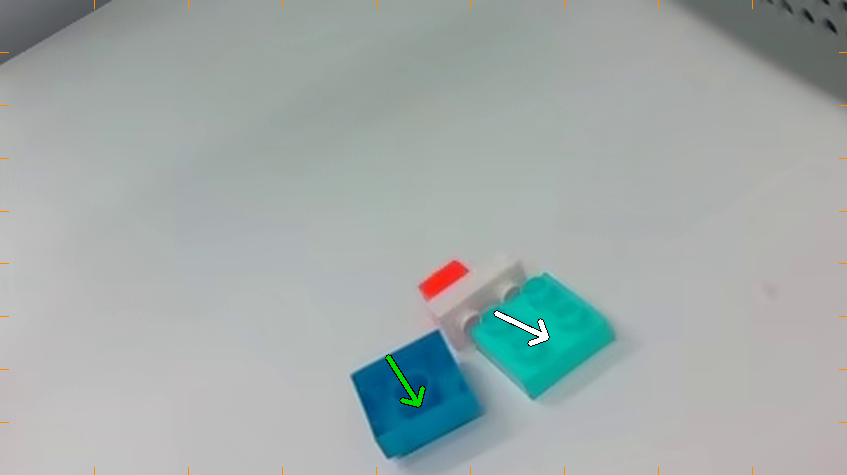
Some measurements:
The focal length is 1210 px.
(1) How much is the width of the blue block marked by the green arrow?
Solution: Close to 32 millimeters.
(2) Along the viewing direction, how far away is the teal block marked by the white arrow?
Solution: Close to 359 millimeters.
